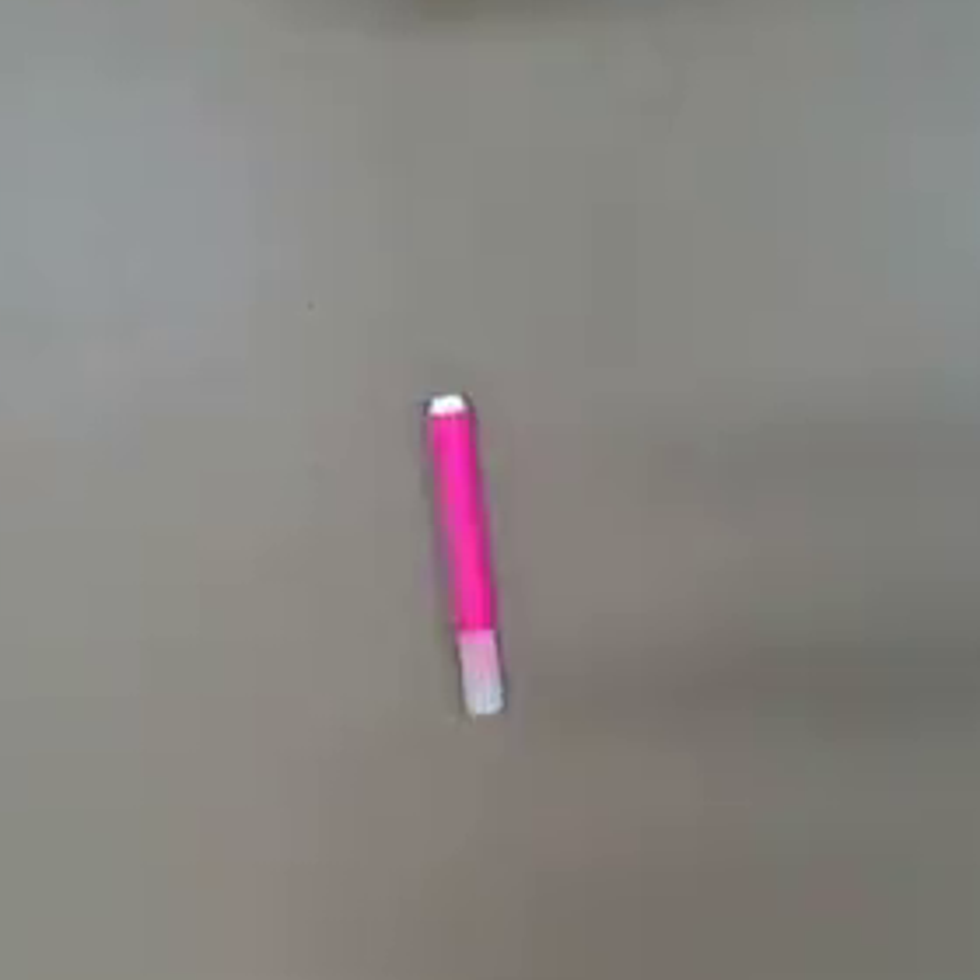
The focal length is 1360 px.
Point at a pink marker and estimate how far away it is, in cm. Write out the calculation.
Position in the image: (463, 516)
Endpoints: (448, 396), (486, 715)
Apparent span = √((486 − 448)² + (715 − 396)²) = 321 px
Actual span ≈ 13.5 cm
Depth = focal length × actual span / apparent span = 1360 × 13.5 / 321 = 57.2 cm
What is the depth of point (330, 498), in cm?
56.4
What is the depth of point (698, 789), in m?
0.59
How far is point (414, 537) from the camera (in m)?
0.57
